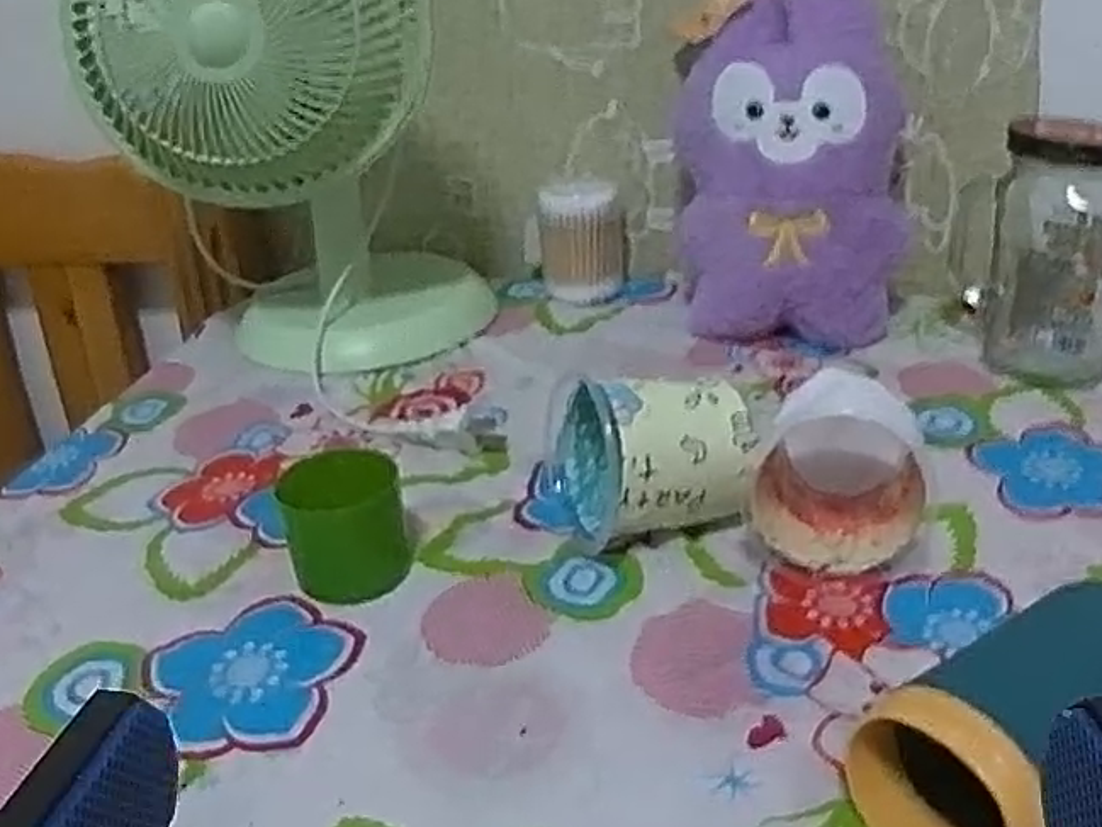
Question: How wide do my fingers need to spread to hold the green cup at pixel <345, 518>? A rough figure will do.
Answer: About 5 centimeters

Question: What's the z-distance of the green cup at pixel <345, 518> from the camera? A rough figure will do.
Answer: About 40 centimeters

